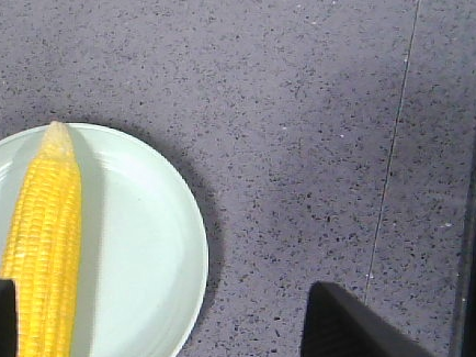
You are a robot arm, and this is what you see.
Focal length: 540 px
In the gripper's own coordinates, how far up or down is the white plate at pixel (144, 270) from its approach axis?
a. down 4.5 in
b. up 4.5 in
a

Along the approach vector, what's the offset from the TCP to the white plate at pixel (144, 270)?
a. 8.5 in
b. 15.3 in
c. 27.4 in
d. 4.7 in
a

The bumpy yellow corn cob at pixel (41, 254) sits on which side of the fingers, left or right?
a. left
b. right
a

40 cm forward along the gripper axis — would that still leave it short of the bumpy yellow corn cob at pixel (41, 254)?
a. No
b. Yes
a

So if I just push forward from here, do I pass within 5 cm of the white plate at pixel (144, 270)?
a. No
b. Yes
a

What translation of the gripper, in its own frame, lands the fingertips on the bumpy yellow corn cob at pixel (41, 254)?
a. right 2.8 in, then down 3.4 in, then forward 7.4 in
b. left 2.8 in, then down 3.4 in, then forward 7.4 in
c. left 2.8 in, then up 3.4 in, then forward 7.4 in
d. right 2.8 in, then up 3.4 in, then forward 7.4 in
b

